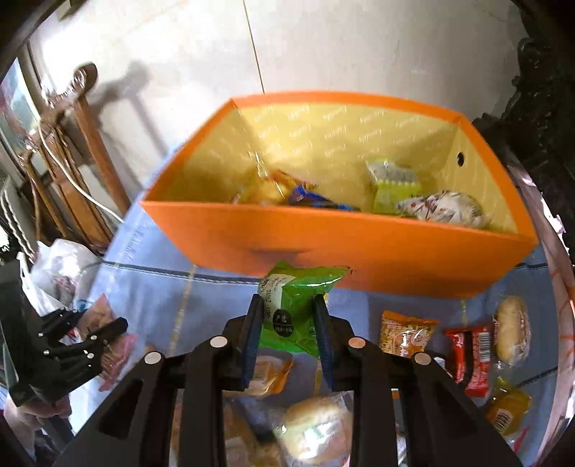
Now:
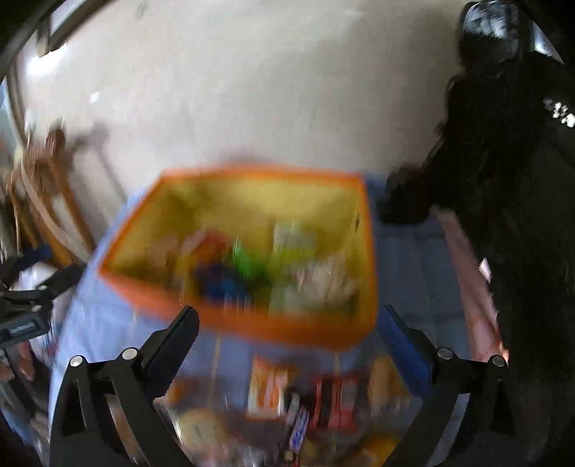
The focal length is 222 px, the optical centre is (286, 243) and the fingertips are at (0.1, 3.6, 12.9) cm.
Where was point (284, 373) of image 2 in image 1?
[421, 325]
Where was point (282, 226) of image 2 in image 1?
[375, 162]
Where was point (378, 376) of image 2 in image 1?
[510, 321]
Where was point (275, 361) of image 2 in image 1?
[407, 314]
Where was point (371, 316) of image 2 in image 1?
[523, 234]
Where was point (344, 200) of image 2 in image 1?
[443, 137]
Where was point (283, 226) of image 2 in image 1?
[376, 163]
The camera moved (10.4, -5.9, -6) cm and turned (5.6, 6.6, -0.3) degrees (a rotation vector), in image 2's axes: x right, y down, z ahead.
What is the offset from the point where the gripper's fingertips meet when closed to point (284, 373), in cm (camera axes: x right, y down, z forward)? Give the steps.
Same point in image 1: (421, 325)
Lens distortion: too large to triangulate
Depth: about 22.4 cm
Right of the camera: about -0.3 cm
Down from the camera: about 15.1 cm
Offset = (right, down, depth) - fingertips = (-0.3, 15.1, 22.4) - (0.1, 3.6, 12.9) = (-0.4, 11.5, 9.5) cm
Between the fingers? no
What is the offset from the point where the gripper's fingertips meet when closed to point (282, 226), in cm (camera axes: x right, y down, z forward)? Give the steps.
Same point in image 1: (375, 162)
Lens distortion: too large to triangulate
Depth: about 37.0 cm
Right of the camera = (x - centre x) * depth / focal length = (282 - 286) * 37.0 / 222 = -0.7 cm
Down from the camera = (y - centre y) * depth / focal length = (226 - 243) * 37.0 / 222 = -2.8 cm
Offset = (right, down, depth) - fingertips = (-0.7, -2.8, 37.0) - (0.1, 3.6, 12.9) = (-0.8, -6.4, 24.1) cm
Between the fingers? no
